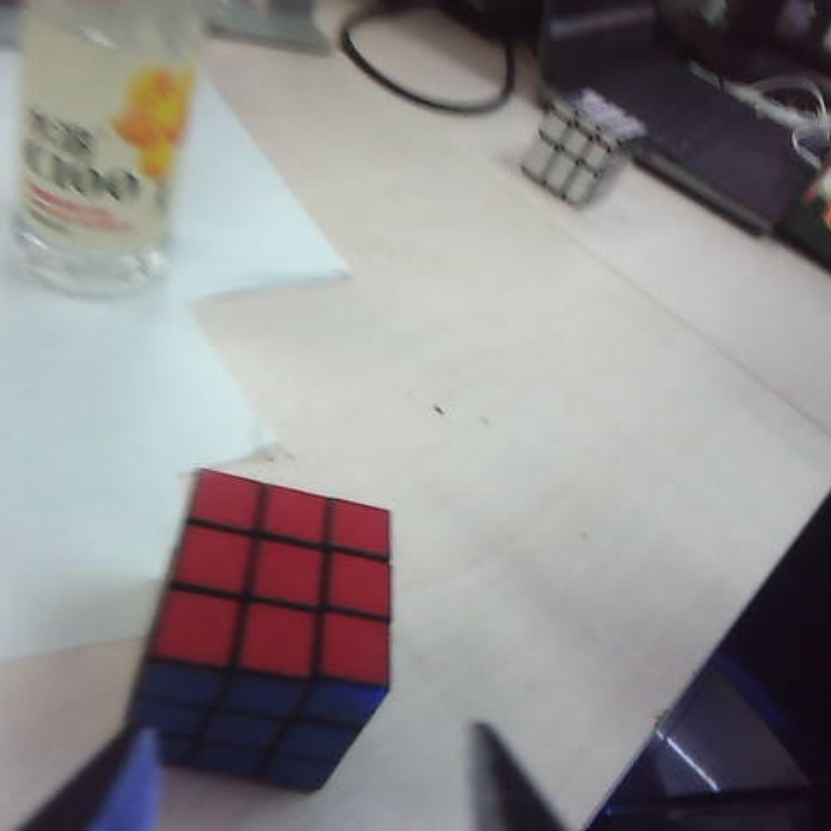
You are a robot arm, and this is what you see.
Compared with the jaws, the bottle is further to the left in the image.
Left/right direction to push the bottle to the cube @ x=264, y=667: right.
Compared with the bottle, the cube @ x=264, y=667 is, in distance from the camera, closer.
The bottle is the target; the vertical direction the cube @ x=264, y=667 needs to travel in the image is up.
